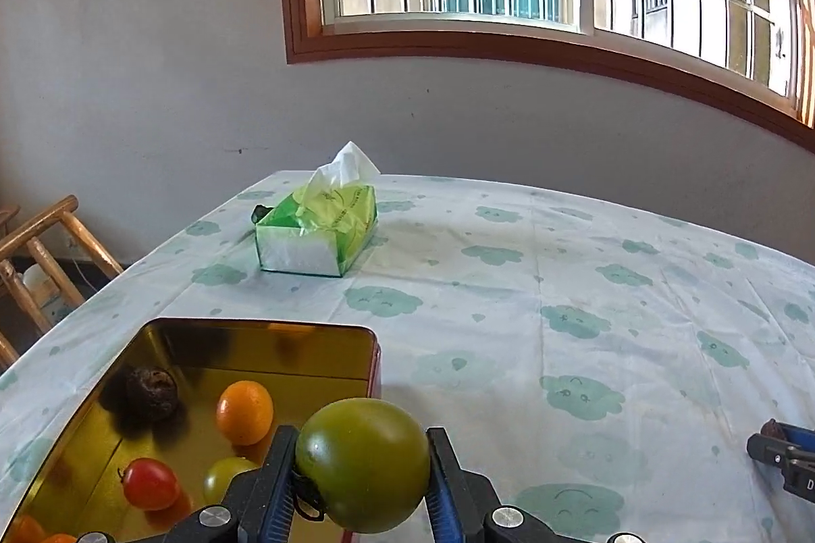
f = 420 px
- Teleop here, how wide is the green tomato at (x=362, y=450) so I can set the jaws (centimetres)?
- Approximately 3.1 cm
- How wide should I open the fingers to get around the orange fruit at (x=242, y=413) (centimetres)?
- Approximately 3.5 cm
- i need the depth for the orange fruit at (x=242, y=413)
(Unit: centimetres)
- Approximately 23.8 cm
